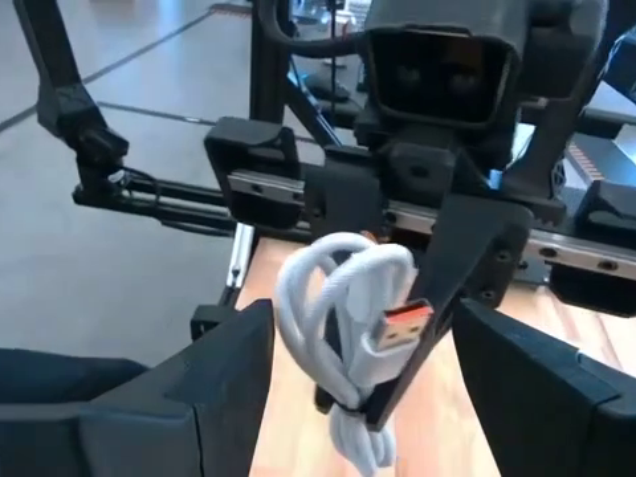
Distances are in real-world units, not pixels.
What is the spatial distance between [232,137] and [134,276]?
154.9 centimetres

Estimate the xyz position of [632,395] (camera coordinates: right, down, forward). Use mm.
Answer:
(46, 23, 60)

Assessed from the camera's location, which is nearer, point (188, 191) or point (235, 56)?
point (188, 191)

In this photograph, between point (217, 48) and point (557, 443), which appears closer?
point (557, 443)

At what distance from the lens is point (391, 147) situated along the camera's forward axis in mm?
174

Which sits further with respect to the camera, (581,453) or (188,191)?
(188,191)

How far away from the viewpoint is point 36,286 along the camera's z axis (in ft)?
4.92

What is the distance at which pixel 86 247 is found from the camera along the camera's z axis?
5.540 ft

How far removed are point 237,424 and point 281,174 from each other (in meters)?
0.14

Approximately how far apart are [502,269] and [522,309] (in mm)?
485

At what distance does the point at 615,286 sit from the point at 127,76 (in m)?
3.31

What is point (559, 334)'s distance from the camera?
562mm

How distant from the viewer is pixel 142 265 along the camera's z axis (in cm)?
163.7

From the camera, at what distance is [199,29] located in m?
3.97

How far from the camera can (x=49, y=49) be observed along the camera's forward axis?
22.22 inches

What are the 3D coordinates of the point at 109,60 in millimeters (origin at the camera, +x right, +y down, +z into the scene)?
(-1479, -1265, 3084)

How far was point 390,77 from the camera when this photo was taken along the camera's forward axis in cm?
16.0
